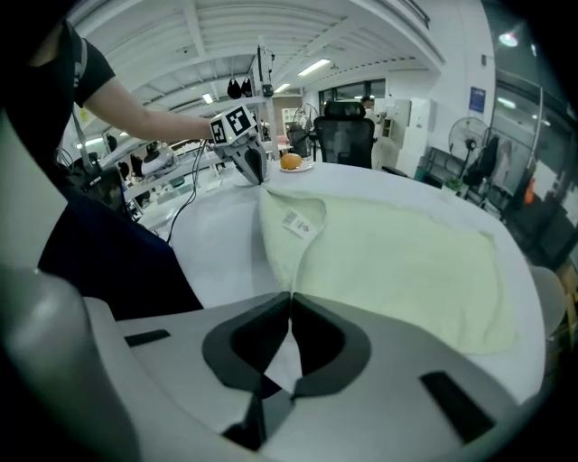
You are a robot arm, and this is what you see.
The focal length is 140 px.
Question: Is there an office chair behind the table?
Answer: Yes, there is an office chair behind the table.

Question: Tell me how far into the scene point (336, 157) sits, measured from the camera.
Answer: 1042 millimetres.

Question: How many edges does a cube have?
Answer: Twelve edges

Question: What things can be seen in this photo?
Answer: A pale green cloth, a white table, an orange round item on a plate, a black office chair, a standing fan, a person and gripper devices are in view.

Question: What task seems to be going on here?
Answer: The gripper seems to be folding or spreading out a cloth on the table.

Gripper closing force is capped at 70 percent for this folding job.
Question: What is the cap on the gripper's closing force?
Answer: 70 percent

